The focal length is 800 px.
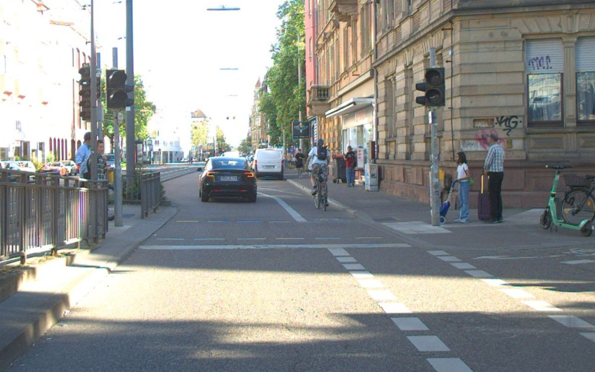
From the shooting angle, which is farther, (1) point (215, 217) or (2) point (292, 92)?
(2) point (292, 92)

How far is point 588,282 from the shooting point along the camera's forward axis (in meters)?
8.90

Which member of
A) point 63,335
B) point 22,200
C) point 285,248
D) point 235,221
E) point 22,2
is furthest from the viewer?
point 22,2

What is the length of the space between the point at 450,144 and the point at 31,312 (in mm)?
16006

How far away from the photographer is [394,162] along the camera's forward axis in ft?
93.4

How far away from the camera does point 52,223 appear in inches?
381

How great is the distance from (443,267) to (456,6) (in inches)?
453

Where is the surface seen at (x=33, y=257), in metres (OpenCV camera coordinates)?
(-3.08, 0.79, 9.22)

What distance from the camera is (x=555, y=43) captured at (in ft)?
63.3

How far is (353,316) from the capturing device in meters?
7.36

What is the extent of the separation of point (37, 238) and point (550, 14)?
1463 cm

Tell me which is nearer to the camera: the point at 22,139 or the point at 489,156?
the point at 489,156

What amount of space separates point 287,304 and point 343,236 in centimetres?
634

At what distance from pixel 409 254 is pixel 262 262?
223cm

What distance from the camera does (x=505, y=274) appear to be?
972 centimetres

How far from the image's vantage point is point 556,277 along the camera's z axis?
374 inches

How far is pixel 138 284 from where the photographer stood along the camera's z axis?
29.6 feet

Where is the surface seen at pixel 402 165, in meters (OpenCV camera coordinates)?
(3.51, -0.67, 26.98)

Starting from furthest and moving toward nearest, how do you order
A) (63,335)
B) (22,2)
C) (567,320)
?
1. (22,2)
2. (567,320)
3. (63,335)

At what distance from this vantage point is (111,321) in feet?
23.4

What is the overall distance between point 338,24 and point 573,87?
988 inches

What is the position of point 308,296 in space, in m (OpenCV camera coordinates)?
(0.11, 1.07, 8.22)

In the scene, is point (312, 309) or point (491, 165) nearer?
point (312, 309)
